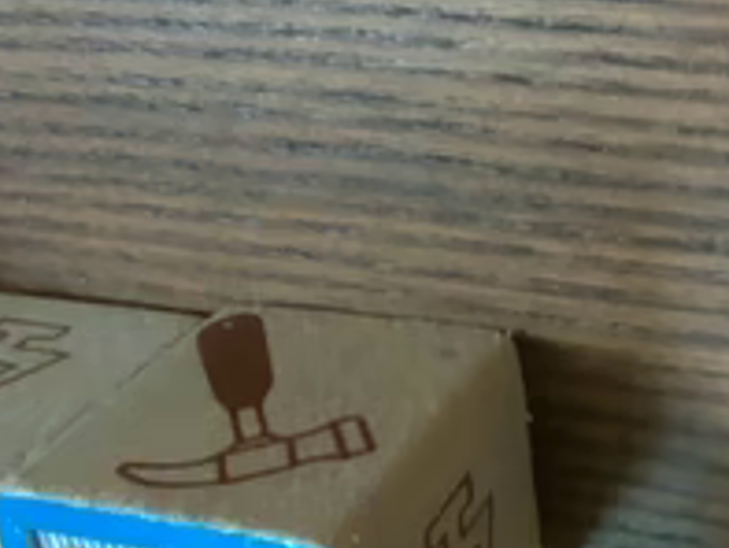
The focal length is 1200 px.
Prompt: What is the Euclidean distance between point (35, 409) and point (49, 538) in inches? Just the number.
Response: 0.6

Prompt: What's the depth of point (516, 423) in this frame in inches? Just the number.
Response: 4.0

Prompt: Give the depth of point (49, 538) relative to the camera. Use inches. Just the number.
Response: 3.6

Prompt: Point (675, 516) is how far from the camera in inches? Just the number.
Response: 4.0

